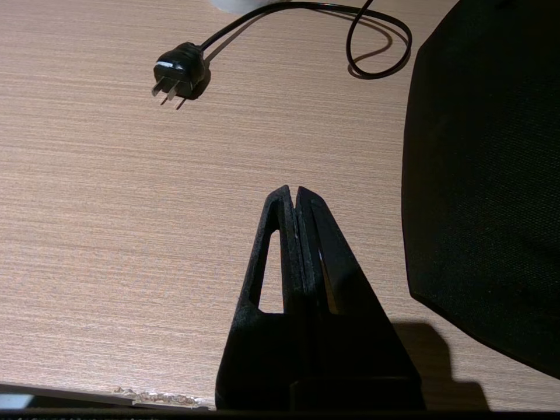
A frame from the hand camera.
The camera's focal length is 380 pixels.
Query: how far between the spot at pixel x=167, y=84 and the spot at pixel x=486, y=366
Give it in inches. Just the number.
Result: 10.4
Query: Does the camera see the spot at pixel x=167, y=84 from a shorter distance than the spot at pixel x=200, y=242?
Result: Nope.
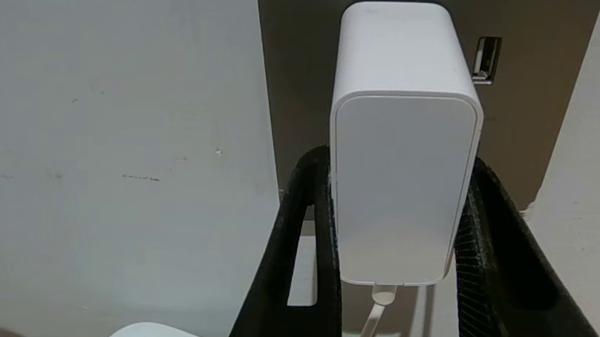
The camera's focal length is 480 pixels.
Query: how far between the spot at pixel x=473, y=48 and the spot at pixel x=551, y=317
Give it in inches. Just the number.
Result: 3.1
Query: Does the camera see the spot at pixel x=473, y=48 from a shorter distance than the spot at pixel x=551, y=317?
Result: Nope.
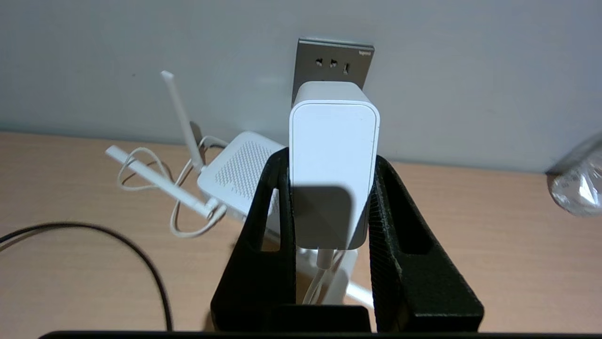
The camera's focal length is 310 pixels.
Query: how far between the spot at pixel x=191, y=278 and the spot at pixel x=99, y=38
Give it in inches. Just the number.
Result: 11.3
Query: Does the camera see the spot at pixel x=108, y=155 from a shorter distance than the spot at pixel x=99, y=38?
Result: Nope.
